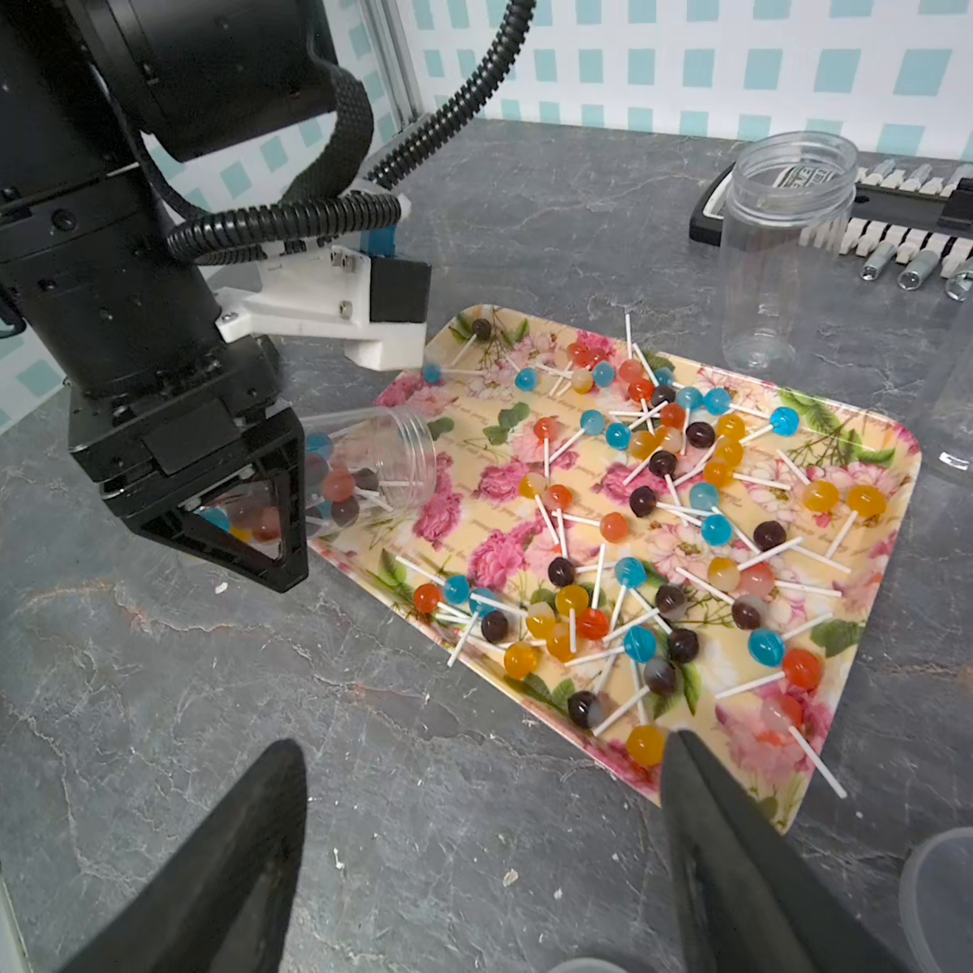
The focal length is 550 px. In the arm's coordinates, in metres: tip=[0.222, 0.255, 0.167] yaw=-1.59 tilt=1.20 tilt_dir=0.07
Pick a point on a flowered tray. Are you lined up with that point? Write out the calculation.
Flowered tray: at (481, 535)
Where the gripper would land if lowered vertically: (574, 897)
Gap right in the image ≈ -0.034 m
Gap up in the image ≈ 0.155 m
Image right, in the arm's axes = (cos(yaw), sin(yaw)) = (cos(-1.59), sin(-1.59)) = (-0.019, -1.000)
Image up, in the arm's axes = (-sin(yaw), cos(yaw)) = (1.000, -0.019)
Move = gap right · image right + gap up · image up = -0.034 · (-0.019, -1.000) + 0.155 · (1.000, -0.019) = (0.156, 0.031) m
New position = tip + move = (0.222, 0.255) + (0.156, 0.031) = (0.378, 0.286) m
Distance to move = √(0.156² + 0.031²) = 0.159 m
Lined up (within 0.02 m)? 0.159 ≥ 0.02, so no
